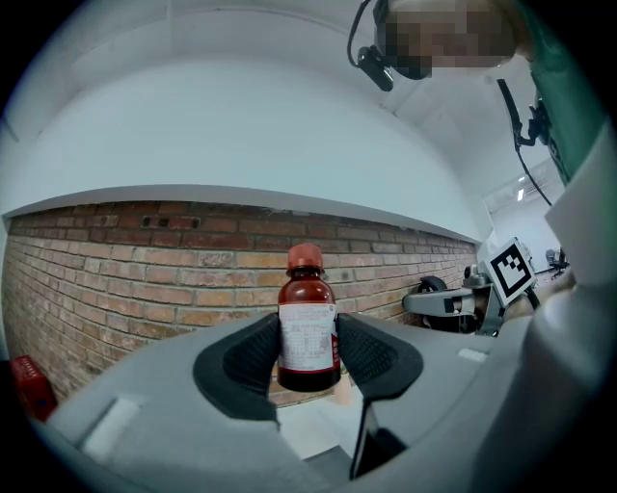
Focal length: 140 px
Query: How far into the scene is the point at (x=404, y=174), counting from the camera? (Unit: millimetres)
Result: It's about 637mm away.
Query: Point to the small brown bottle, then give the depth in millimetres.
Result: (x=308, y=327), 86mm
